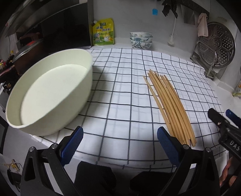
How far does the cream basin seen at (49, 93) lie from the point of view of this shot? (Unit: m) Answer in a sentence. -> The cream basin seen at (49, 93) lies at roughly 0.193m from the camera.
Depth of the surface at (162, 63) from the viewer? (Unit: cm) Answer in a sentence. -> The surface at (162, 63) appears at a camera distance of 34.4cm.
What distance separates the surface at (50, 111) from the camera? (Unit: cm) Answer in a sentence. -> From where the picture was taken, the surface at (50, 111) is about 9.8cm away.
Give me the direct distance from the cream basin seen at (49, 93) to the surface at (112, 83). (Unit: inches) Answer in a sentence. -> Measured in 3D, the distance from the cream basin seen at (49, 93) to the surface at (112, 83) is 7.0in.
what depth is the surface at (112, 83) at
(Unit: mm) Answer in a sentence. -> In this image, the depth of the surface at (112, 83) is roughly 250mm.
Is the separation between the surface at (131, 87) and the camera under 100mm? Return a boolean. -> False
